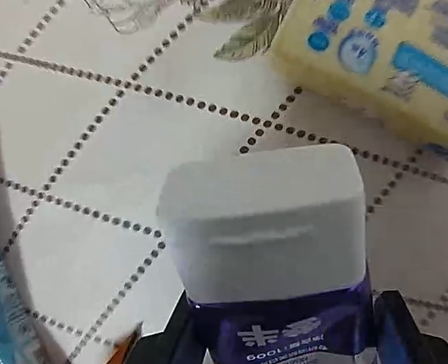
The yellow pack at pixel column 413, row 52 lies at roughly 11.3 cm from the camera.
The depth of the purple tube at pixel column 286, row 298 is 9.0 cm.
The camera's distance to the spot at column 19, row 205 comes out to 16.8 cm.
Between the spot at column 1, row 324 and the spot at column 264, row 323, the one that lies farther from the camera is the spot at column 1, row 324.
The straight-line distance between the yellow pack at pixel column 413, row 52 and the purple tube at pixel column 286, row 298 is 8.1 cm.
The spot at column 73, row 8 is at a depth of 16.5 cm.
